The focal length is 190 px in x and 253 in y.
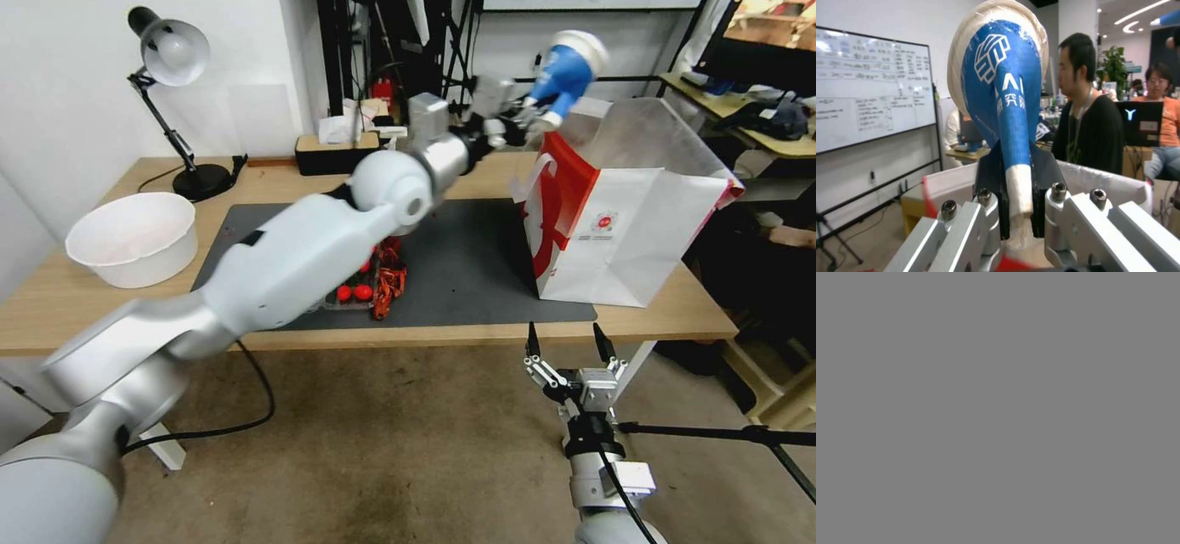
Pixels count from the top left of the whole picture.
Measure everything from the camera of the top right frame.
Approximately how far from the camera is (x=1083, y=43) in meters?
0.943

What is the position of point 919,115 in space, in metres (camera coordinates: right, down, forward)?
(-1.132, -0.238, 2.661)

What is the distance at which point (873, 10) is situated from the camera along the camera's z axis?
2185 mm

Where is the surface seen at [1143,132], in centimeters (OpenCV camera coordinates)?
(131.4, -3.4, 165.4)

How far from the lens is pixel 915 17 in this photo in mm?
2638

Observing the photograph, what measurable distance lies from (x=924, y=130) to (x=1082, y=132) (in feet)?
8.375

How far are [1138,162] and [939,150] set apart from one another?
271.9 cm

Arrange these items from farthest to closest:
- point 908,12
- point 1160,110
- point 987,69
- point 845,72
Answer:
point 908,12 → point 845,72 → point 1160,110 → point 987,69

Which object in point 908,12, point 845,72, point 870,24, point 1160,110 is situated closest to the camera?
point 1160,110

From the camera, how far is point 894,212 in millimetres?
2391

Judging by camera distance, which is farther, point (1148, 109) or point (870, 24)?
point (870, 24)

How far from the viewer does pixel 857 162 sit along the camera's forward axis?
7.069 ft

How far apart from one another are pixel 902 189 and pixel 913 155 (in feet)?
1.303

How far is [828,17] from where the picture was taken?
184.3 cm

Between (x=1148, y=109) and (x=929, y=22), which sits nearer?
(x=1148, y=109)

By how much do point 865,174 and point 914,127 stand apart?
0.722 m

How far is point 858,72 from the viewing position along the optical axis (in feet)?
6.465

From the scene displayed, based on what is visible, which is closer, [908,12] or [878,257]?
[878,257]

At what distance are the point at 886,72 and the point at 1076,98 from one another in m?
2.180

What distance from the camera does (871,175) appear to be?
7.568 feet

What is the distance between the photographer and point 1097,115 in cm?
94.7

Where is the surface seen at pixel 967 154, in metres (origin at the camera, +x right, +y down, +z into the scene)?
(-0.246, 0.103, 1.559)

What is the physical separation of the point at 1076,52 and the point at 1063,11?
5002mm
